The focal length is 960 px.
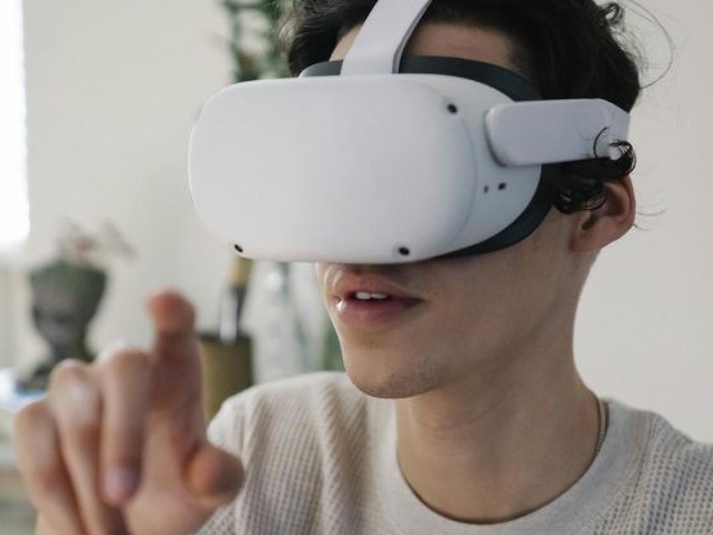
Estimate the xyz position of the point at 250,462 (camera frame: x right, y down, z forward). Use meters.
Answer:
(-0.11, 0.20, 0.99)

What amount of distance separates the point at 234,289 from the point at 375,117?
1.07 m

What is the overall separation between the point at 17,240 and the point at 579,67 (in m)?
1.67

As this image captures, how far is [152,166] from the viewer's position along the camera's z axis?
2099 millimetres

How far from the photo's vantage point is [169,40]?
206 centimetres

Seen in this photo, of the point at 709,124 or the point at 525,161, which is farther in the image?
the point at 709,124

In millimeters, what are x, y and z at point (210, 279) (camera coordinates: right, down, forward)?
(-309, 25, 2051)

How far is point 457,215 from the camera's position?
2.25 ft

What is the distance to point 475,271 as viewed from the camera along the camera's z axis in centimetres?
79

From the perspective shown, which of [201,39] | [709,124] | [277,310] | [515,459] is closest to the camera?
[515,459]

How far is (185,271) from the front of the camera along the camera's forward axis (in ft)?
6.91

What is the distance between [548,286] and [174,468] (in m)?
0.43

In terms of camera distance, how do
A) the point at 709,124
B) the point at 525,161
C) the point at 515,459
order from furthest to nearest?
1. the point at 709,124
2. the point at 515,459
3. the point at 525,161

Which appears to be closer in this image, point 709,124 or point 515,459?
point 515,459

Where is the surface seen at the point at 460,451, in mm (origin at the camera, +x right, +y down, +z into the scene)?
(97, 171, 885)

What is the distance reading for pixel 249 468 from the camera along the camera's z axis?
99 centimetres

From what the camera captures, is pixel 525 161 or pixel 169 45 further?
pixel 169 45

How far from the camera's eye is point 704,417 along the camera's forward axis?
115cm

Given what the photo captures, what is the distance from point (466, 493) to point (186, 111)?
1356mm

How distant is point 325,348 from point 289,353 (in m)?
0.15

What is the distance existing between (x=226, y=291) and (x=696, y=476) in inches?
47.8

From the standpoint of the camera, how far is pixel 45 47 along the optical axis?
218 centimetres

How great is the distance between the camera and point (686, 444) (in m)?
0.87
